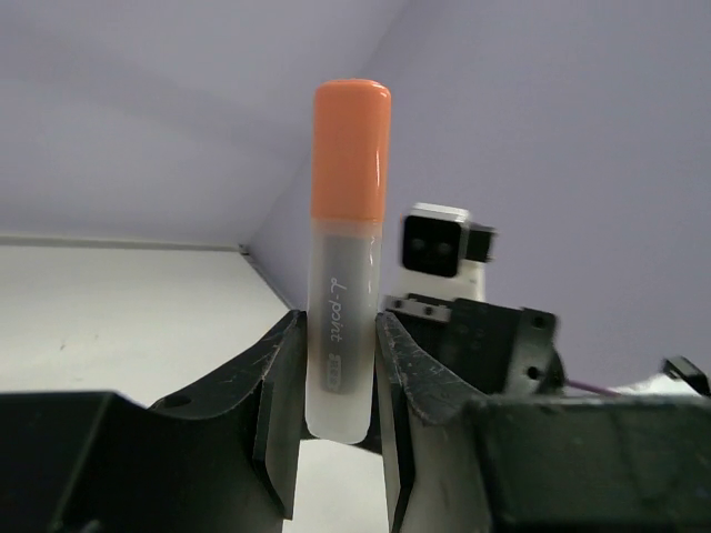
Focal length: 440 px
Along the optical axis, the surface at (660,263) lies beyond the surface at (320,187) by 21.2 inches.
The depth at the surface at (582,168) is 28.2 inches.
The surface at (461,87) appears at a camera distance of 31.8 inches.
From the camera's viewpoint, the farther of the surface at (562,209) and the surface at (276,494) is the surface at (562,209).
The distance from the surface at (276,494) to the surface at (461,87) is 33.3 inches.
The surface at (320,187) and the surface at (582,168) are 28.2 inches apart.
